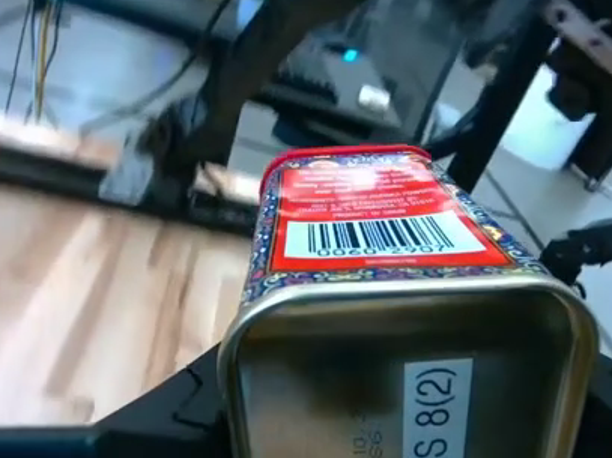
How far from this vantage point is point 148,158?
0.723m

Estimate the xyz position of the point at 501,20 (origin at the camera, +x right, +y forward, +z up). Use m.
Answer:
(0.078, 0.189, 0.083)

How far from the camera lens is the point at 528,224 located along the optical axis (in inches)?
133.97

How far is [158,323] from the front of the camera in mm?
507

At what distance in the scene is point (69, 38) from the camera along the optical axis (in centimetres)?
348.1

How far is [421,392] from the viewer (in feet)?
0.204

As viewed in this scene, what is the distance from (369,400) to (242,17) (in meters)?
1.073

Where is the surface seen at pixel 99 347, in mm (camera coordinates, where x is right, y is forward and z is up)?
(-191, 463, -111)

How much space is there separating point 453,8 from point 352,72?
45.65 inches

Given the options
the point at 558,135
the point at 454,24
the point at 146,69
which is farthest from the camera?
the point at 558,135

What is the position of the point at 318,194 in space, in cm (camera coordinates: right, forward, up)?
(0.3, 9.7, 0.7)

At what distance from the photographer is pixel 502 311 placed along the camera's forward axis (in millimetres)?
59

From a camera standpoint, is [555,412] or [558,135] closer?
[555,412]

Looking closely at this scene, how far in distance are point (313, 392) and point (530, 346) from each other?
0.093 feet

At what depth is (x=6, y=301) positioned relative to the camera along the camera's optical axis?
0.475m

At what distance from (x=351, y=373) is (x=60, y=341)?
463 millimetres

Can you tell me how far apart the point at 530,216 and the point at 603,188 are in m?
1.575

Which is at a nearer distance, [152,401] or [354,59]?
[152,401]

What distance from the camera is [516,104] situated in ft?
1.889

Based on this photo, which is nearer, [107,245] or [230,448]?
[230,448]

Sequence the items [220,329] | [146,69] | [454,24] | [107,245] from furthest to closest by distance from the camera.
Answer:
[146,69] > [107,245] > [220,329] > [454,24]

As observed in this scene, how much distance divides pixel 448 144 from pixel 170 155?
0.348m

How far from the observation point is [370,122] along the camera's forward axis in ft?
3.578
